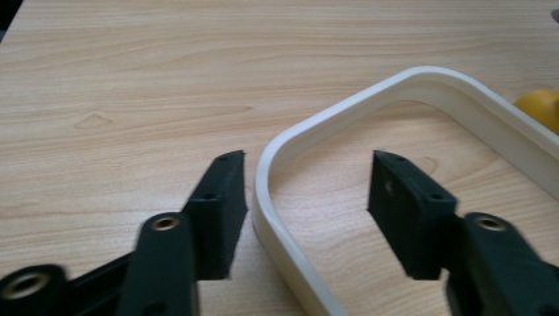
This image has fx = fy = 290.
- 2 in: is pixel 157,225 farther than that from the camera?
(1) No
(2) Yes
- (2) Yes
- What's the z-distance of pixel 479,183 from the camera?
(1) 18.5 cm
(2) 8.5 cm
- (1) 18.5 cm
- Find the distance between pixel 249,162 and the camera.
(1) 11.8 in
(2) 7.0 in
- (2) 7.0 in
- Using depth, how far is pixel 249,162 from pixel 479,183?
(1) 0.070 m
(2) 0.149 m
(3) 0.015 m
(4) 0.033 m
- (2) 0.149 m
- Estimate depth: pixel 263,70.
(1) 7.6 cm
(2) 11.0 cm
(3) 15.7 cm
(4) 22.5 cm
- (4) 22.5 cm
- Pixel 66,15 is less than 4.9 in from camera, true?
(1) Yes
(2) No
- (2) No
